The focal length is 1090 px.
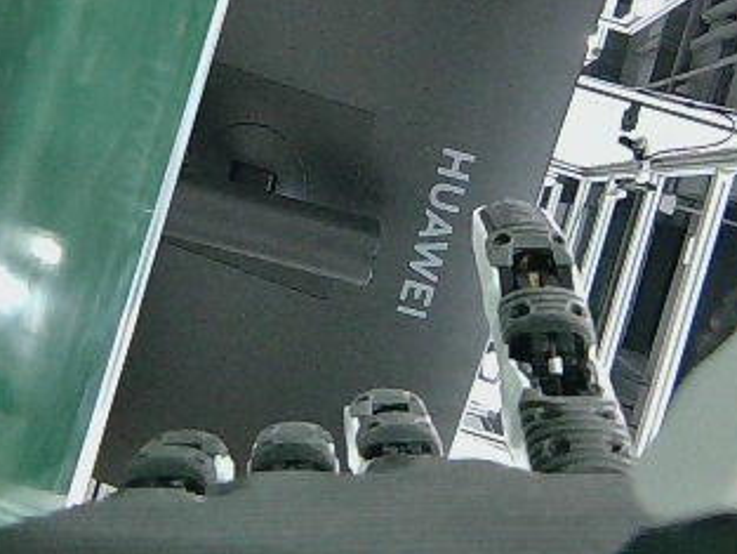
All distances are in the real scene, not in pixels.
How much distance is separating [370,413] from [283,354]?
476 millimetres

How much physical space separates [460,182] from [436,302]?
0.256ft

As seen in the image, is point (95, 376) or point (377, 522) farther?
point (95, 376)

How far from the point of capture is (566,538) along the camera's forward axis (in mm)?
92

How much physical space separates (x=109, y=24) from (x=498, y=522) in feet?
0.29

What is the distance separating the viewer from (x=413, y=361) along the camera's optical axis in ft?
2.20

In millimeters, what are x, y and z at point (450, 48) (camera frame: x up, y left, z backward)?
(122, -44, -580)

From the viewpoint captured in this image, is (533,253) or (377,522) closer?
(377,522)

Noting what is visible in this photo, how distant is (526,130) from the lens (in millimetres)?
595

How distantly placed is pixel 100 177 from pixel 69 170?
2.4 cm

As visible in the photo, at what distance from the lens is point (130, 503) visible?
0.10 m

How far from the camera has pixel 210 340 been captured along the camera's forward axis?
69.3 cm

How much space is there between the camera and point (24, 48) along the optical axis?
0.363 ft

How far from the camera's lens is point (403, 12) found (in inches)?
22.67

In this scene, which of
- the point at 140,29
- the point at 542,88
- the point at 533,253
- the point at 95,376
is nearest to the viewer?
the point at 140,29

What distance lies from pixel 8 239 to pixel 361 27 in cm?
47.4

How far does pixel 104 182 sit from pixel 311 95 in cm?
43.2

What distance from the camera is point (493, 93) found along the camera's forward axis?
0.59 m

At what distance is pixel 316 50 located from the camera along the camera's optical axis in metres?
0.59

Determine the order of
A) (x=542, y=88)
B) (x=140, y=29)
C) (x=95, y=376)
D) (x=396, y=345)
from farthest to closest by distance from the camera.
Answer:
(x=396, y=345), (x=542, y=88), (x=95, y=376), (x=140, y=29)

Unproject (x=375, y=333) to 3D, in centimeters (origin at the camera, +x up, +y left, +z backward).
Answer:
(-3.4, -0.4, -66.5)

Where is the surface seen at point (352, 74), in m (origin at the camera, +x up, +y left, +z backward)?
(0.112, 0.009, -0.595)
